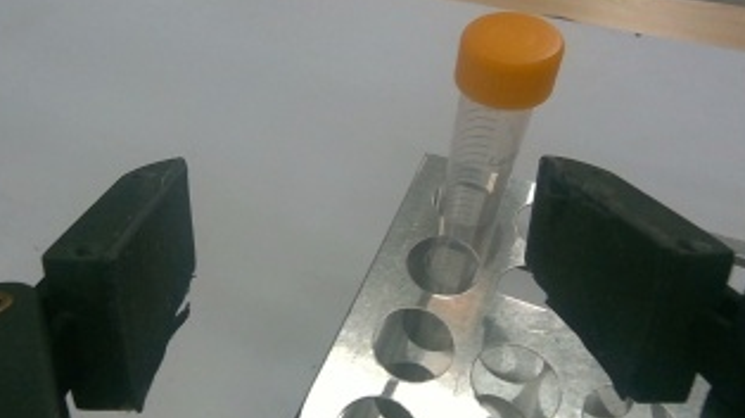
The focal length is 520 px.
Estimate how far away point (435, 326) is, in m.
0.122
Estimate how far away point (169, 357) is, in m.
0.198
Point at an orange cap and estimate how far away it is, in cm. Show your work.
Location: (511, 43)
Edge pixels: (458, 50), (556, 70)
Apparent size = sqrt((556 - 458)**2 + (70 - 50)**2) = 100 px
Actual size ~ 2.0 cm
Distance = focal length * actual size / apparent size = 520 * 2.0 / 100 = 10.4 cm
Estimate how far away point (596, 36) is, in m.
0.328
